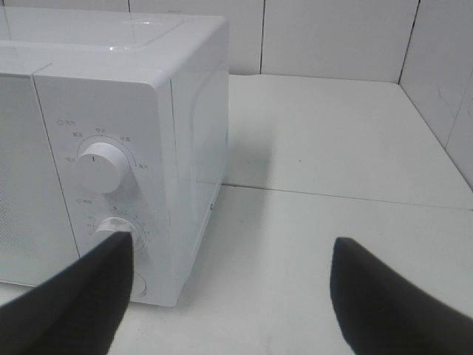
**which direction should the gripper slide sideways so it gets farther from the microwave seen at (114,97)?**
Right.

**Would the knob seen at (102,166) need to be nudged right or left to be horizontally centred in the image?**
Right.

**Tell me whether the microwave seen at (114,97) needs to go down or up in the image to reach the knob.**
Down.

